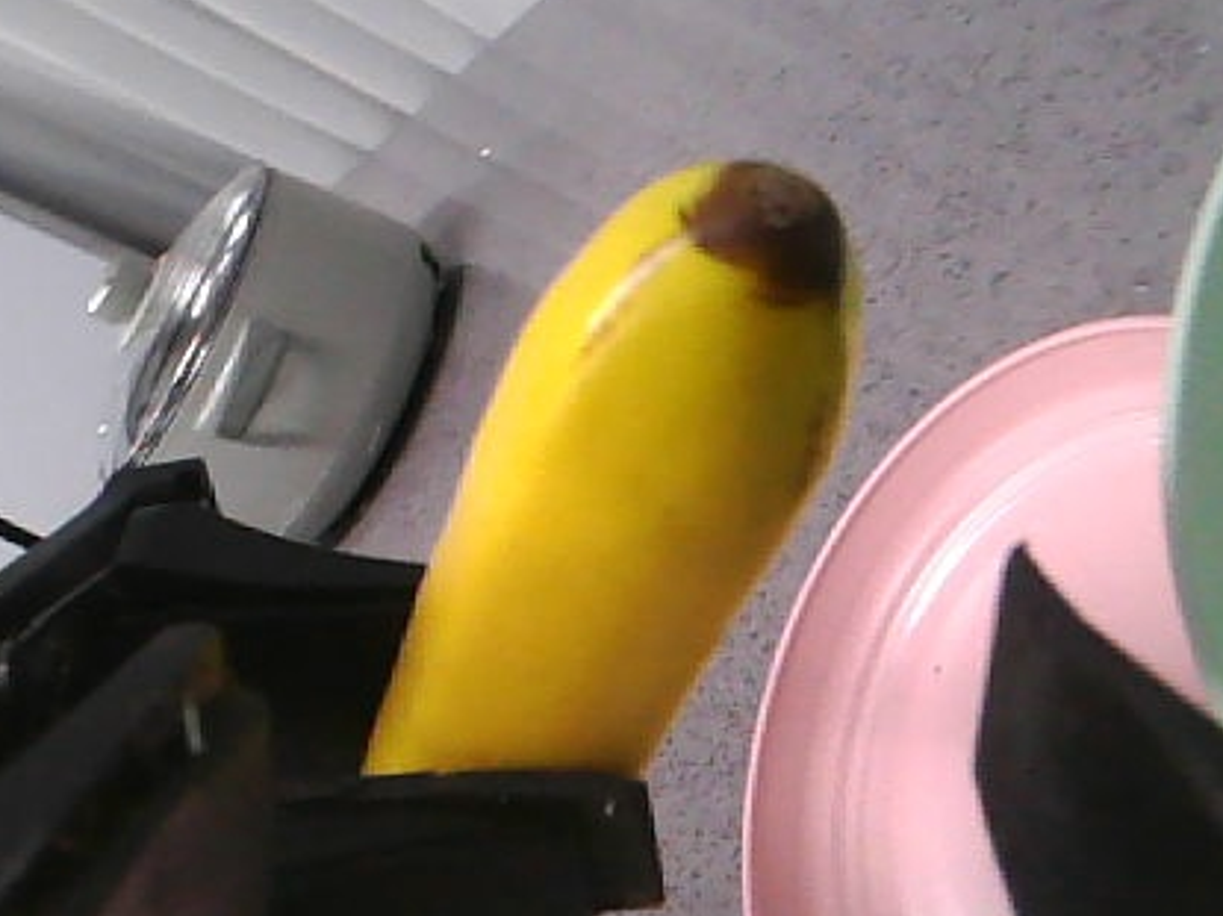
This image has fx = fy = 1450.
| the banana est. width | 4 centimetres. |
